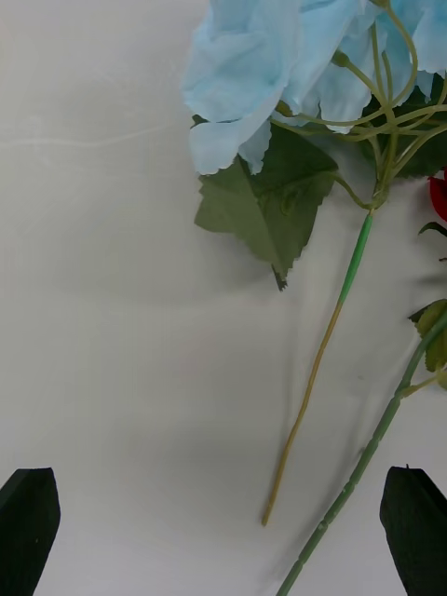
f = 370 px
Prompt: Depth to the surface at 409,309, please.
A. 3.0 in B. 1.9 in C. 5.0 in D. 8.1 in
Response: D. 8.1 in

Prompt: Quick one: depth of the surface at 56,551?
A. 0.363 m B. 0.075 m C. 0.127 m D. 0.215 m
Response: D. 0.215 m

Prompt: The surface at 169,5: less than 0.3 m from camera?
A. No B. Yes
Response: B. Yes

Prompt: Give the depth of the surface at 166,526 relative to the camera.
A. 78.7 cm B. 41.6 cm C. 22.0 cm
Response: C. 22.0 cm

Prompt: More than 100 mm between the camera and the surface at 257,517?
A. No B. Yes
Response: B. Yes

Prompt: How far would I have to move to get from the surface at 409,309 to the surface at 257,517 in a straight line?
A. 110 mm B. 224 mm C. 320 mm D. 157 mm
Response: D. 157 mm

